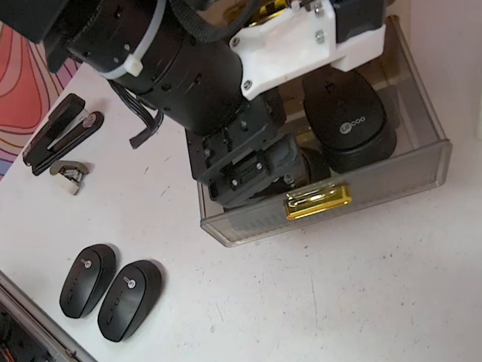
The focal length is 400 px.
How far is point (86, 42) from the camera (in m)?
0.209
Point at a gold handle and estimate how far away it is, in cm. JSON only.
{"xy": [307, 203], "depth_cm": 35.0}
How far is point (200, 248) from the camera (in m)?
0.483
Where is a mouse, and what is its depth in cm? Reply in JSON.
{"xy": [134, 289], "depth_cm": 46.5}
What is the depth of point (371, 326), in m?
0.363
